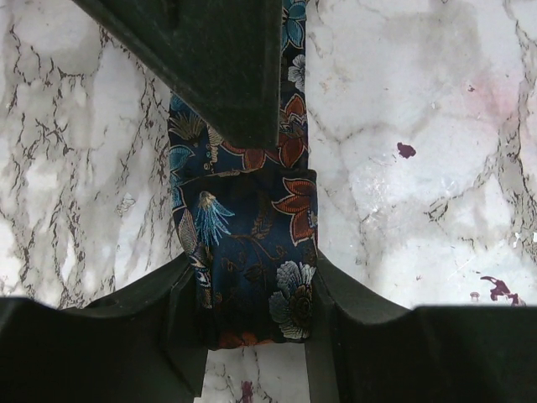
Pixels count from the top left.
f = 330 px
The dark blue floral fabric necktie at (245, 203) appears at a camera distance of 10.9 cm.
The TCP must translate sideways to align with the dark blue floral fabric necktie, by 0.2 cm left.
